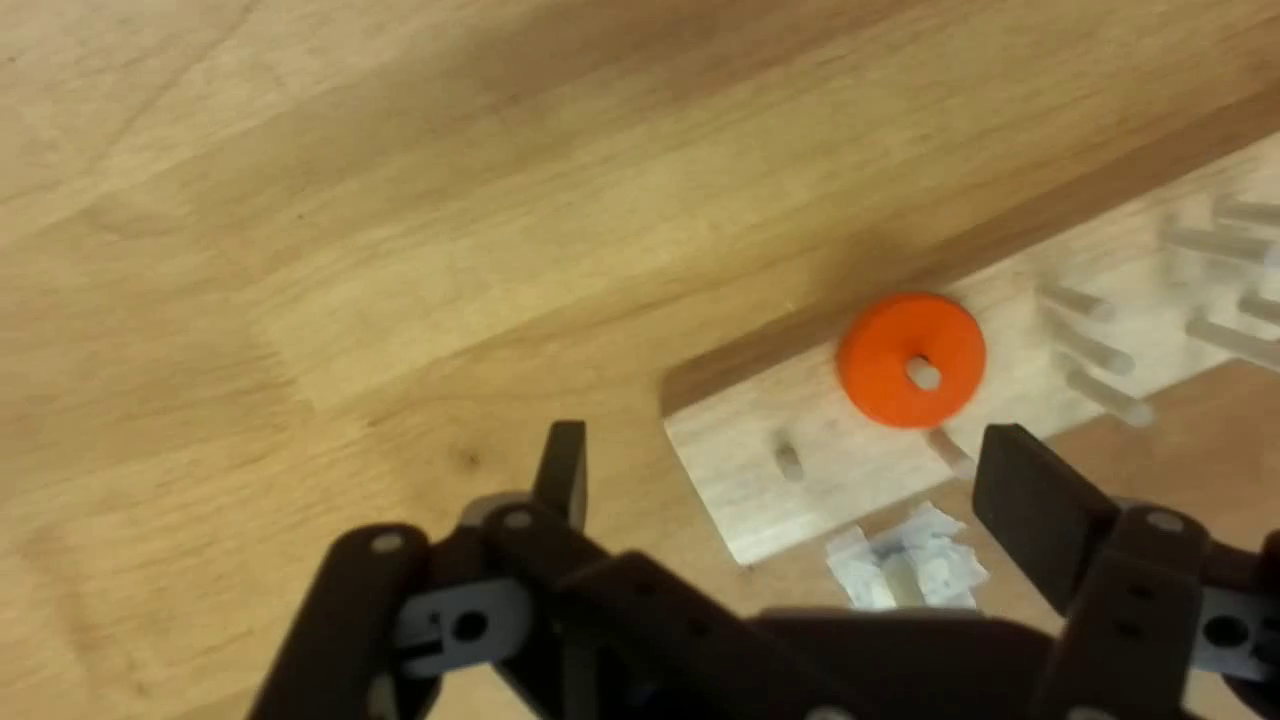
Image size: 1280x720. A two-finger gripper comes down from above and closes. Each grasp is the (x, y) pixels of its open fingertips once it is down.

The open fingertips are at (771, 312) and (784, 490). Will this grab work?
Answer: No

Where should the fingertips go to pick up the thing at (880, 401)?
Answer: [[869, 495], [960, 202]]

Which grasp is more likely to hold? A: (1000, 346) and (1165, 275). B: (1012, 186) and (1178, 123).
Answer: A

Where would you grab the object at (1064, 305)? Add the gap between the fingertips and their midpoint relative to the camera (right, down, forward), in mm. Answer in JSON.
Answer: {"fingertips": [[1029, 344], [1140, 303]], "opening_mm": 30, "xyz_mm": [116, -10, 193]}

